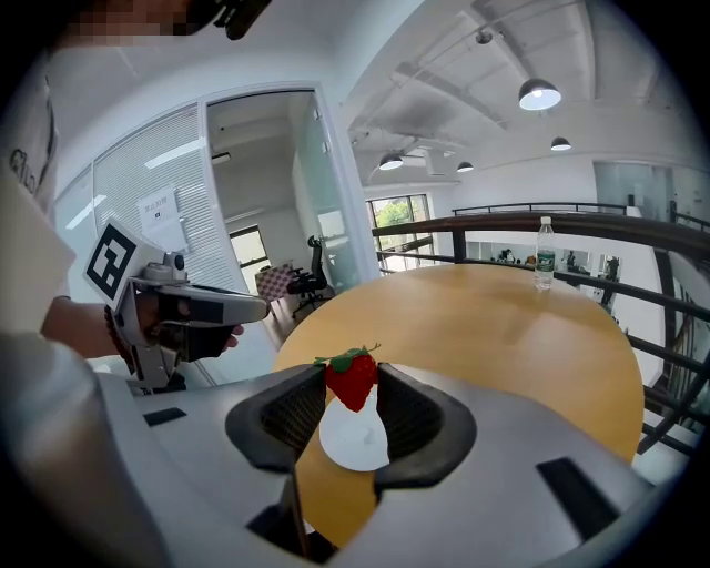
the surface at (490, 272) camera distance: 23.3 inches
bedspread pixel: not in the image
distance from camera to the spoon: not in view
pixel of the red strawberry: (352, 379)
